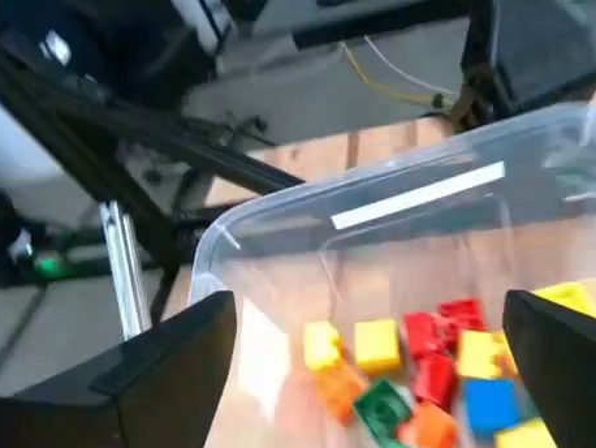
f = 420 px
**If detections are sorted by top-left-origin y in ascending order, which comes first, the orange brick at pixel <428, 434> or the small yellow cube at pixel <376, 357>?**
the small yellow cube

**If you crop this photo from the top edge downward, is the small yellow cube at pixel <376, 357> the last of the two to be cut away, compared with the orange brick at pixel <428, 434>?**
no

